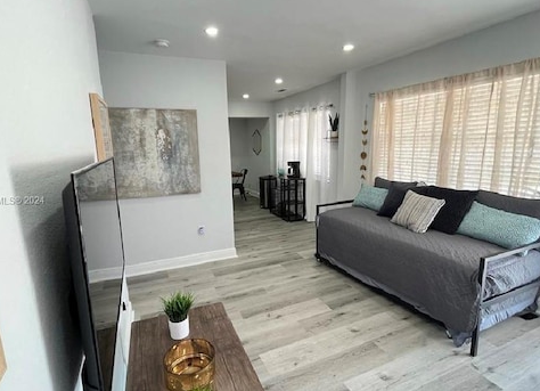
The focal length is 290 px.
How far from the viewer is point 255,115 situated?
6796 millimetres

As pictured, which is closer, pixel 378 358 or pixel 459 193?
pixel 378 358

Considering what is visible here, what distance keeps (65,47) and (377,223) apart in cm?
277

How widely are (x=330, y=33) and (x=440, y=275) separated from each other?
2.26 metres

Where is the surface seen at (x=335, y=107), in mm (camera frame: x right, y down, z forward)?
(1056, -1408, 4763)

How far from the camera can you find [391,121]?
3.67m

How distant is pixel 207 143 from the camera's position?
140 inches

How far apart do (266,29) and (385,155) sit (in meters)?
2.16

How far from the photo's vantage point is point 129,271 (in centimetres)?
333

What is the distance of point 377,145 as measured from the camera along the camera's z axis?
3.91 m

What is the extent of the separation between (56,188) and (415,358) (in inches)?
88.9

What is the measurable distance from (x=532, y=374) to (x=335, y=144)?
146 inches

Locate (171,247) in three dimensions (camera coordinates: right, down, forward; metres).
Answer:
(-1.19, 0.64, 3.56)

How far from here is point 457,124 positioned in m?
2.98

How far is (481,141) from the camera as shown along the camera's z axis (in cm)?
280

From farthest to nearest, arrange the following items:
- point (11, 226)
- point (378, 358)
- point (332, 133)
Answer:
point (332, 133) > point (378, 358) > point (11, 226)

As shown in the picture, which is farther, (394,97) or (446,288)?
(394,97)

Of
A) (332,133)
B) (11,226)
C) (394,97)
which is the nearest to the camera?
(11,226)

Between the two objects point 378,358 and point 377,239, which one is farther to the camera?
point 377,239

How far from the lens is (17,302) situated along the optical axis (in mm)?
580

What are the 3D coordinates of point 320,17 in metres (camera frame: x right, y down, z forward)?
(0.40, -1.41, 2.37)

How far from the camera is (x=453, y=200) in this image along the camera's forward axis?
2.76 meters

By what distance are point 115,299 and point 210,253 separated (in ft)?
8.68
